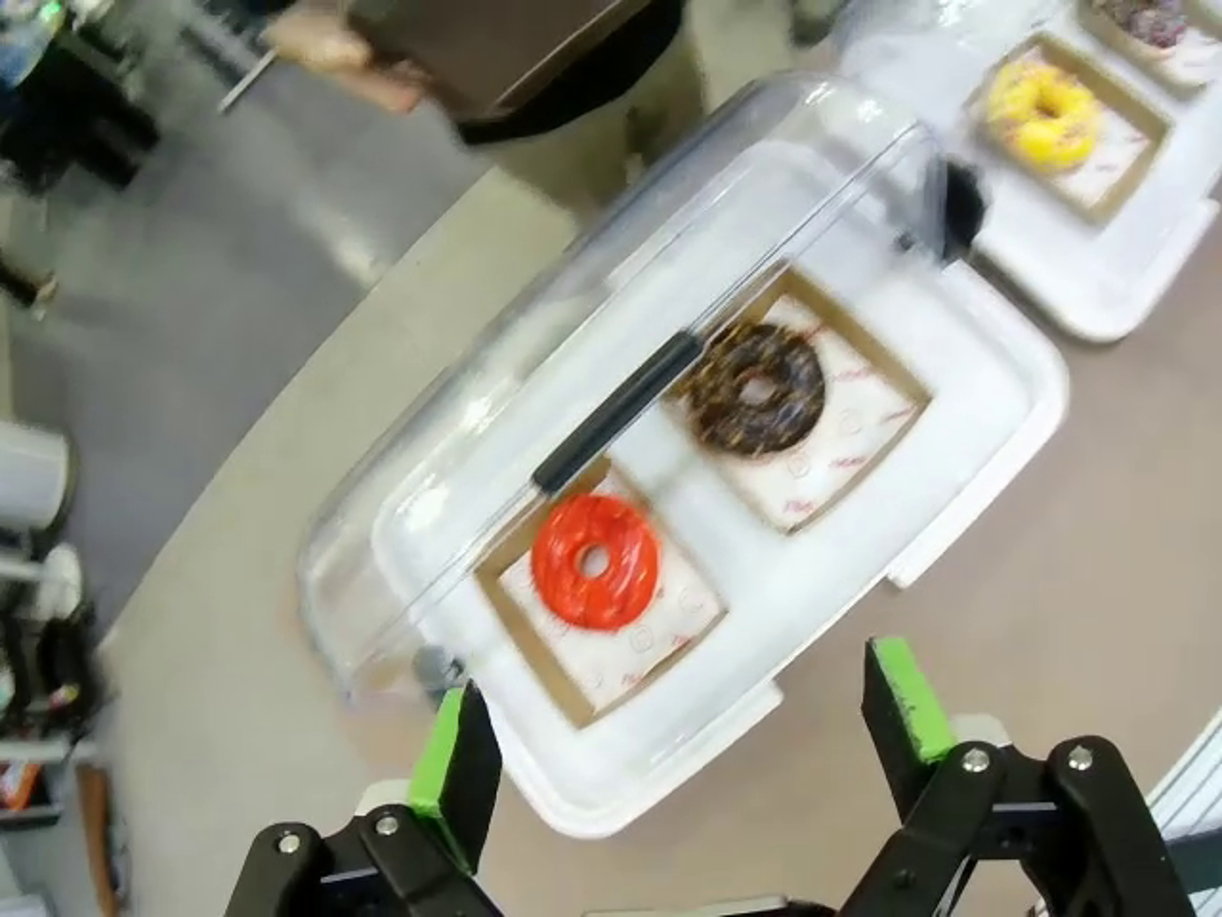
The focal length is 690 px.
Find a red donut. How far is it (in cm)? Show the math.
Position in the image: (604, 600)
Edges: (594, 495), (594, 629)
Apparent span = 629 - 495 = 134 px
True span ≈ 8.8 cm
Depth = focal length * true span / apparent span = 690 * 8.8 / 134 = 45.3 cm
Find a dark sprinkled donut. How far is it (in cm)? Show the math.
Position in the image: (739, 419)
Edges: (686, 390), (823, 390)
Apparent span = 823 - 686 = 137 px
True span ≈ 9.0 cm
Depth = focal length * true span / apparent span = 690 * 9.0 / 137 = 45.3 cm
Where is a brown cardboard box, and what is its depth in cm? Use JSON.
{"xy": [1110, 90], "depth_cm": 38.7}
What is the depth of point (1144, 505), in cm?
36.6
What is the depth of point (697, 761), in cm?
40.1
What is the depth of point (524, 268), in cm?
156.2
